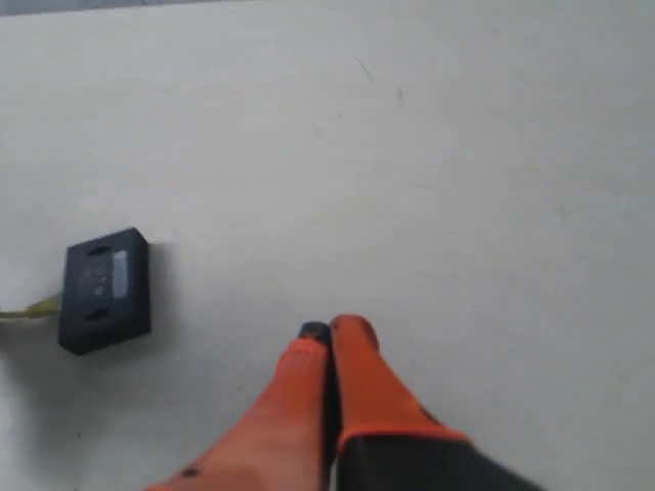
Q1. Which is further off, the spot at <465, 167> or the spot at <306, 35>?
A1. The spot at <306, 35> is further away.

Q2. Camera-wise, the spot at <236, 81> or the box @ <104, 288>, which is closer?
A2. Pretty sure it's the box @ <104, 288>.

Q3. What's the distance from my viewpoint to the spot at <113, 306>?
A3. It's roughly 33.4 cm from the lens.

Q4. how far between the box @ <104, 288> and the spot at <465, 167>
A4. 26.8 cm or so.

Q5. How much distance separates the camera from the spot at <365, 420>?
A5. It's 7.5 cm away.

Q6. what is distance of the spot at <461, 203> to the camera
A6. Somewhere near 35.6 cm.

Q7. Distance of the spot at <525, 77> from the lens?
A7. Somewhere near 41.3 cm.

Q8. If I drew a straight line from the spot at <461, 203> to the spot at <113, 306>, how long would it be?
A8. That's roughly 24.6 cm.

